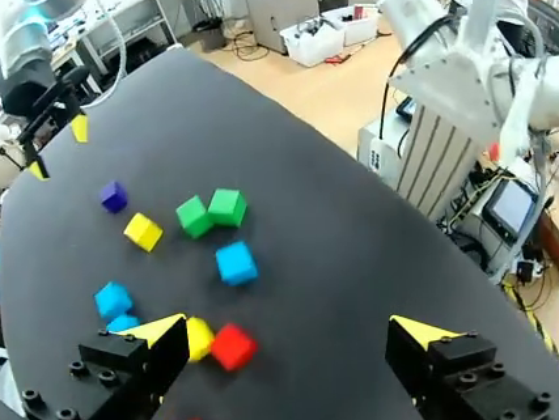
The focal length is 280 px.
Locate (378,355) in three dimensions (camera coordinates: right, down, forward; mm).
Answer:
(94, 137, 223)

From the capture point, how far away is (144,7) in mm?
1908

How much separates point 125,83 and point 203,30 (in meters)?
1.838

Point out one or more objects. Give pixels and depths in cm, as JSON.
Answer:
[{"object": "red cube", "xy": [233, 346], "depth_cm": 22.3}]

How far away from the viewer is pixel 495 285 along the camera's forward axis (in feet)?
0.745

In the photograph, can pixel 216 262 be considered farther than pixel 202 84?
No

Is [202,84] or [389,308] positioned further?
[202,84]

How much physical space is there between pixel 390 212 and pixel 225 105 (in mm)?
316

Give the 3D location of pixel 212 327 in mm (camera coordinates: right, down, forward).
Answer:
(-70, 122, 263)

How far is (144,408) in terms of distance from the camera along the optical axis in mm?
61

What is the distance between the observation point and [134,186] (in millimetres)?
384

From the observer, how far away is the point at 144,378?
0.065 metres

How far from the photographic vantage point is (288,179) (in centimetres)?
33.9

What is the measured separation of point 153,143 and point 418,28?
20.97 inches

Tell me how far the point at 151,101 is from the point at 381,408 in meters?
0.625

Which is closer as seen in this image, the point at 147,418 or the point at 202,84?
the point at 147,418

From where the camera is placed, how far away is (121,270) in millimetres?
315

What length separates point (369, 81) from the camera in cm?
154.8
